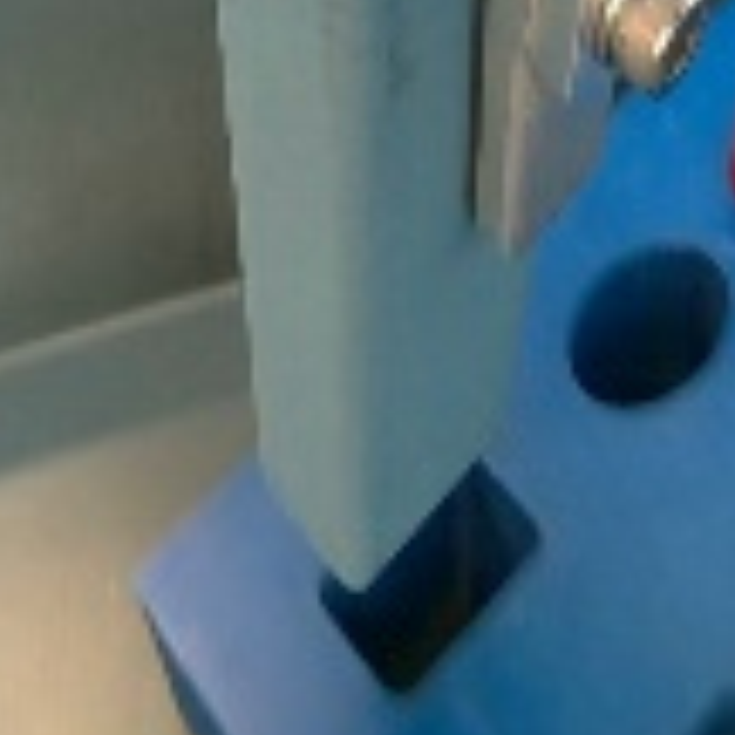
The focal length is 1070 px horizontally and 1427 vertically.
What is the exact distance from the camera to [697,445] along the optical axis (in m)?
0.233

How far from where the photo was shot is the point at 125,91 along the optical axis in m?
0.307

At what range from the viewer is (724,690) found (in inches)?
8.10

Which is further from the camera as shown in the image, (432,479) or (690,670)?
(690,670)

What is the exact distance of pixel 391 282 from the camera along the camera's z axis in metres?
0.137

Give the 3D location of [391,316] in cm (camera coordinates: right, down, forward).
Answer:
(0.3, -0.5, 14.1)

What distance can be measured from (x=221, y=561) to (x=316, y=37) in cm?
13.4

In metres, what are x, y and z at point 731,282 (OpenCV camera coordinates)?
(0.088, -0.016, 0.254)

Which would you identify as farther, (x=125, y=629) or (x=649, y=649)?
(x=125, y=629)

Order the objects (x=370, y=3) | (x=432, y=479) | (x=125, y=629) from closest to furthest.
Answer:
(x=370, y=3)
(x=432, y=479)
(x=125, y=629)

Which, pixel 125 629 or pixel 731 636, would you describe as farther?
pixel 125 629

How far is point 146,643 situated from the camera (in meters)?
0.280

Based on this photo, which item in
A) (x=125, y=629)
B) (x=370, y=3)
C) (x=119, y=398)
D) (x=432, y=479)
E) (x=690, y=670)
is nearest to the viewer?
(x=370, y=3)

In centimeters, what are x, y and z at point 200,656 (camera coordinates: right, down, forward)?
(-3.4, 4.4, 22.1)

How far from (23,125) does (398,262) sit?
0.202m

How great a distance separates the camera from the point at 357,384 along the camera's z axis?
0.480 feet

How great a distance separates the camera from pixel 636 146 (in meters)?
0.278

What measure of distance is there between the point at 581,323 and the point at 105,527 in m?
0.137

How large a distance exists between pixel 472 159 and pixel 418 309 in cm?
1.9

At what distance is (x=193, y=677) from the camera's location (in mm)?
219

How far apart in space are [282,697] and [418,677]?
5.7 centimetres

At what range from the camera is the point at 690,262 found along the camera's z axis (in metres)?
0.263
